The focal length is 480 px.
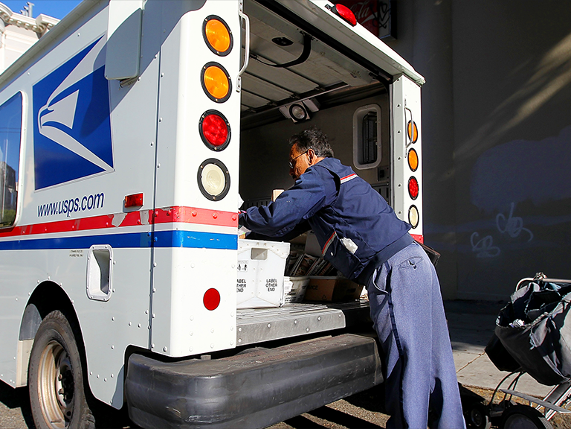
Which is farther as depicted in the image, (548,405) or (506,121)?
(506,121)

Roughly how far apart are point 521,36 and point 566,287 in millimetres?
5795

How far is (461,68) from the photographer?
806 centimetres

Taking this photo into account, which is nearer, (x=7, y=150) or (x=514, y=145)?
(x=7, y=150)

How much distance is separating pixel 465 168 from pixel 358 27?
5615mm

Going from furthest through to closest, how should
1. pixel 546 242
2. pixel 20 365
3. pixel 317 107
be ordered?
pixel 546 242
pixel 317 107
pixel 20 365

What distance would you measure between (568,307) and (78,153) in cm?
273

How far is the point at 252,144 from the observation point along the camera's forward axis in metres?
5.11

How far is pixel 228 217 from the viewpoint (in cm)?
208

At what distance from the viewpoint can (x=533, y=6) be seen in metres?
7.19

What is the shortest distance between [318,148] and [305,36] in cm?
78

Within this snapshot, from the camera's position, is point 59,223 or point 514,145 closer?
point 59,223

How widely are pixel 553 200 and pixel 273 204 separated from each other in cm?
595

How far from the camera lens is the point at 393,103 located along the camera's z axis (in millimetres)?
3507

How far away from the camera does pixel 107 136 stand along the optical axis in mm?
2385

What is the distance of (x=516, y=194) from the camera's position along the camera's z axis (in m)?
7.36

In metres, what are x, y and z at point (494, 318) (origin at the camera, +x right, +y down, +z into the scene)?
(2.81, 1.40, 6.52)

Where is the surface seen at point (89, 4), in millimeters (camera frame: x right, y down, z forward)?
(-1052, -1124, 2575)

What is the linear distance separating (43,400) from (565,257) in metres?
6.68

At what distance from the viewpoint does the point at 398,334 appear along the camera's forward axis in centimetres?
237

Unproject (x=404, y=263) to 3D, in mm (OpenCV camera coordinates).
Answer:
(605, 249, 2466)

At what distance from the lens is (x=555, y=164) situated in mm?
6949

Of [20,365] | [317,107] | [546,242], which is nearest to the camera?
[20,365]
